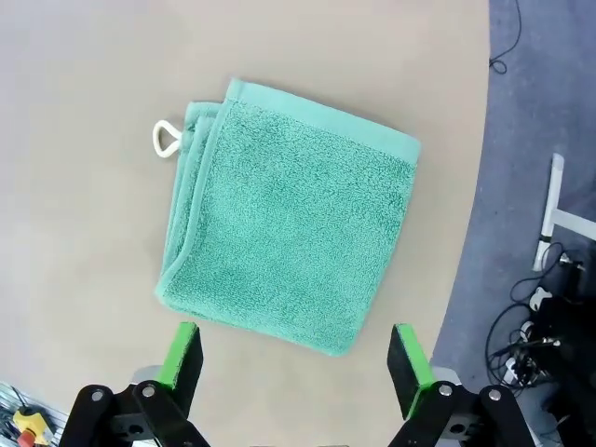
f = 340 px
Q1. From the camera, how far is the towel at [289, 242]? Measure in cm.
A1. ~24.8 centimeters

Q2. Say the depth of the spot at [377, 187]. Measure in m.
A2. ~0.237 meters

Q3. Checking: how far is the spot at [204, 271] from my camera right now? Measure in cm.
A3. ~24.5 centimeters

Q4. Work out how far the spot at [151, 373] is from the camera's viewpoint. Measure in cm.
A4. ~10.2 centimeters

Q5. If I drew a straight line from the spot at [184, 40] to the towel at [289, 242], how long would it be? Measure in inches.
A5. ~7.3 inches

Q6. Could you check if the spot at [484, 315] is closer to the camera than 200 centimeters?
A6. Yes

